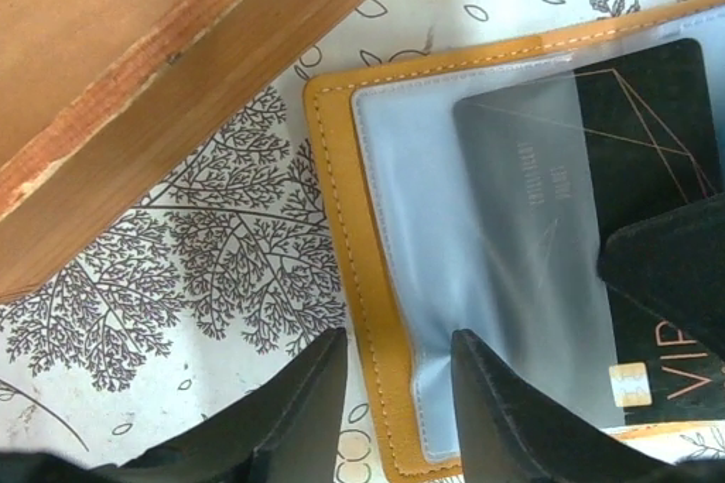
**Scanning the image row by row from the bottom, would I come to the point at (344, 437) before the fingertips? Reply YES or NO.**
YES.

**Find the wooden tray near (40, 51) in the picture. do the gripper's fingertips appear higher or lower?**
Lower.

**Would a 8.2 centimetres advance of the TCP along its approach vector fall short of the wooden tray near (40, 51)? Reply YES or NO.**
NO.

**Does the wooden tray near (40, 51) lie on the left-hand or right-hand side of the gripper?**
Left.

